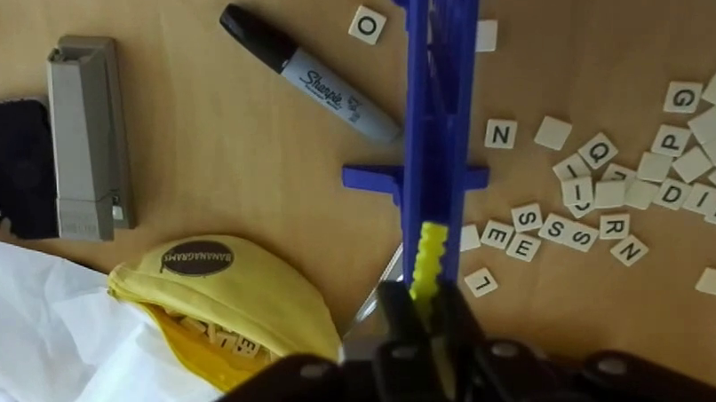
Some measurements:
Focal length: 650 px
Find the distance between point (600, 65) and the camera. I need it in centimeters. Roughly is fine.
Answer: 42 cm
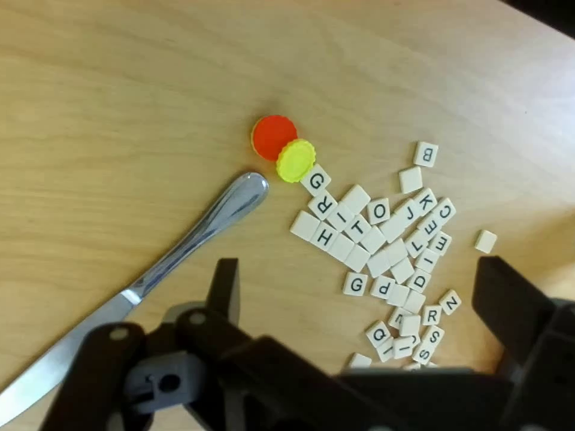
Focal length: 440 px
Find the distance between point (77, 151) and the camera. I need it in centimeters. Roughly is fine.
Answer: 27 cm
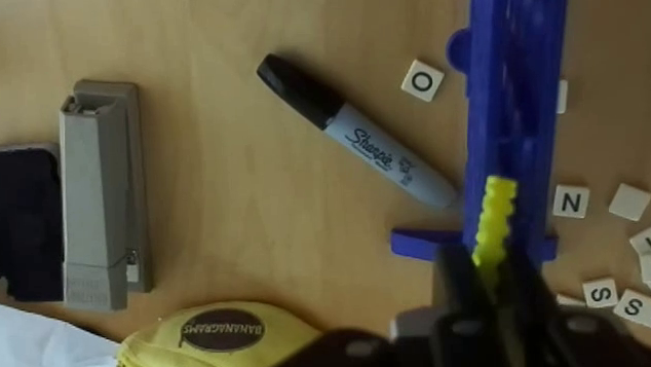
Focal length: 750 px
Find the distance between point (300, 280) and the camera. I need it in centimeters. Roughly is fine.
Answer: 48 cm
